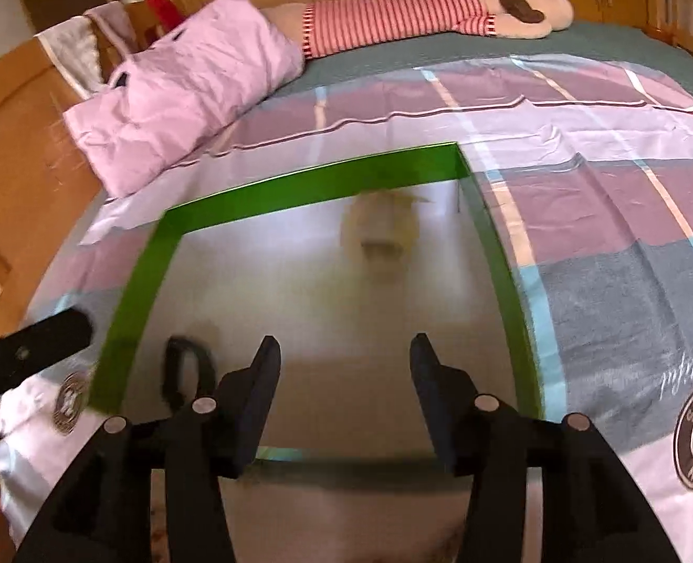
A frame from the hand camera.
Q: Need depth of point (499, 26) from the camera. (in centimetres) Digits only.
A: 55
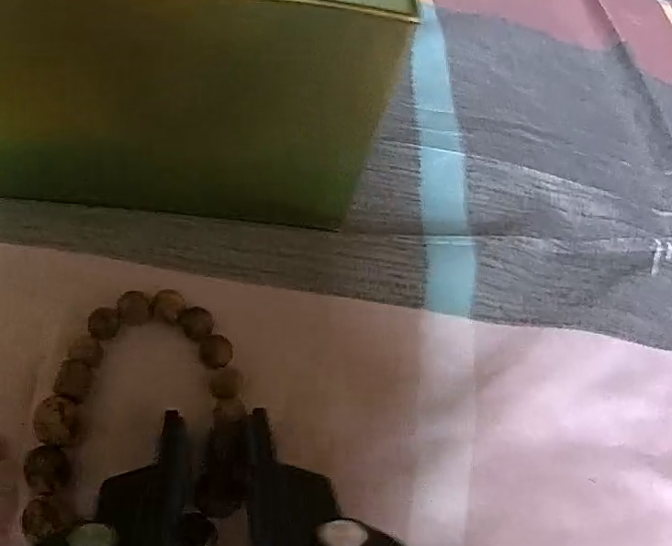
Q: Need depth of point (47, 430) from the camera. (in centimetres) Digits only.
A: 11
